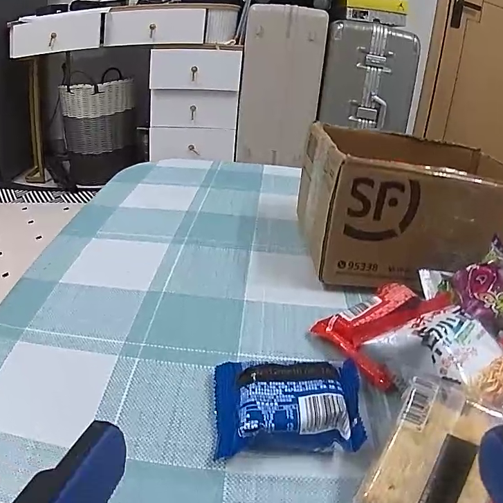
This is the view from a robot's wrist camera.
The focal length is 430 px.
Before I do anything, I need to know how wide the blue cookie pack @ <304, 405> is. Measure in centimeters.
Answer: 5.7 centimeters
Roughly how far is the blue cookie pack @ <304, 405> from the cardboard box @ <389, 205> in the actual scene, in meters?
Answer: 0.204 meters
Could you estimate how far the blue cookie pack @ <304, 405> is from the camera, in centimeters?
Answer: 25.0 centimeters
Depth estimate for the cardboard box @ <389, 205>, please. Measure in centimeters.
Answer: 36.9 centimeters
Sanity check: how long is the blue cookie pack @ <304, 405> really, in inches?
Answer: 3.5 inches
